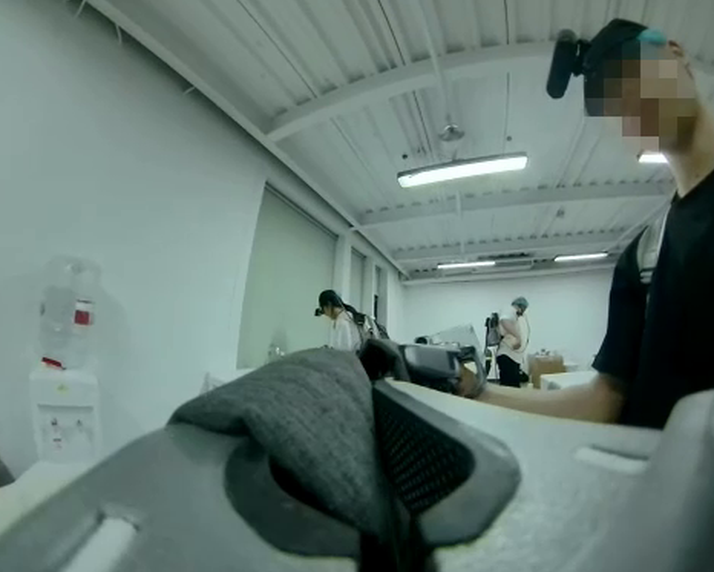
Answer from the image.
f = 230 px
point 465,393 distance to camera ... 0.26 meters
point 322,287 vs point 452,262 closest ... point 322,287
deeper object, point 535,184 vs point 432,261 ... point 432,261
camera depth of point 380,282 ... 4.64 meters
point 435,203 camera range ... 2.99 meters
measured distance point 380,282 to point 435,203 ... 2.07 meters
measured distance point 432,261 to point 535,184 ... 2.50 meters
